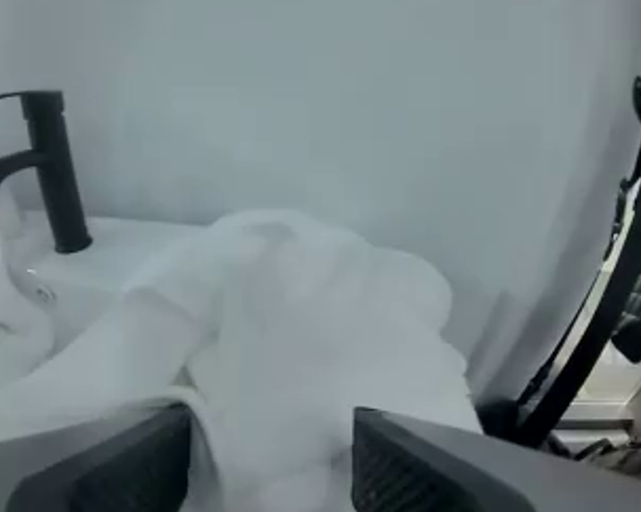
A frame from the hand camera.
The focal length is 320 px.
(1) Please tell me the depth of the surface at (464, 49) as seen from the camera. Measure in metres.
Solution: 0.264 metres
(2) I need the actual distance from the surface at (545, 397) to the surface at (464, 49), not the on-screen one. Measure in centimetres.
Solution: 39.3 centimetres
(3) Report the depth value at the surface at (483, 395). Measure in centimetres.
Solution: 43.9 centimetres
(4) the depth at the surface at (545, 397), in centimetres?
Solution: 33.5 centimetres
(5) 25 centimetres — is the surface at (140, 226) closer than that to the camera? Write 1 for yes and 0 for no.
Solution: 0
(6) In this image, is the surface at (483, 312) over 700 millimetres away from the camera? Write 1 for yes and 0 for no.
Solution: 0
